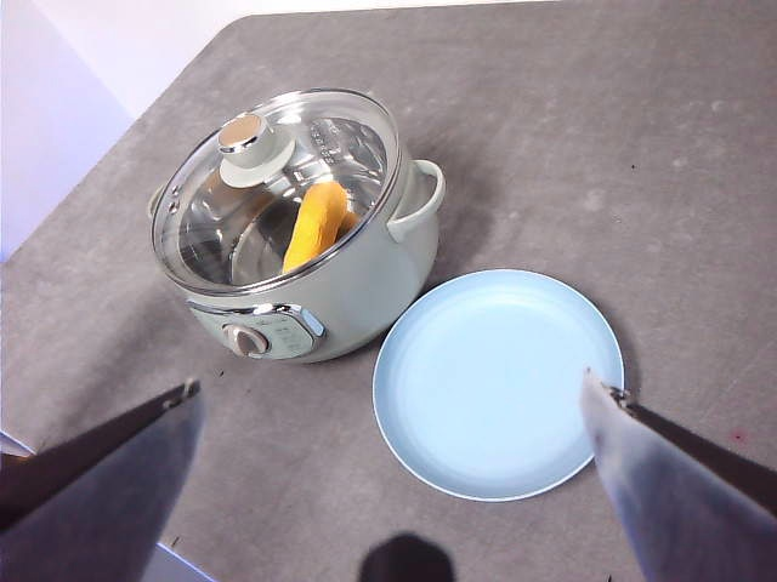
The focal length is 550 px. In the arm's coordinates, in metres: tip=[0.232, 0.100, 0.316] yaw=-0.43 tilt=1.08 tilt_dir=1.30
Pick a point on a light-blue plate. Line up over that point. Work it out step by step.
Light-blue plate: at (481, 364)
Spot straight below the gripper: below the picture
Error right in the picture: about -0.008 m
Error up in the picture: about 0.180 m
Picture right, in the arm's axes = (cos(yaw), sin(yaw)) = (cos(-0.43), sin(-0.43)) = (0.909, -0.417)
Picture up, in the arm's axes = (-sin(yaw), cos(yaw)) = (0.417, 0.909)
Move = error right * picture right + error up * picture up = -0.008 * (0.909, -0.417) + 0.180 * (0.417, 0.909) = (0.068, 0.167) m
New position = tip + move = (0.232, 0.100) + (0.068, 0.167) = (0.300, 0.267) m
Length of the move = sqrt(0.068^2 + 0.167^2) = 0.180 m
Lined up before the move (within 0.02 m)? 0.180 >= 0.02, so no
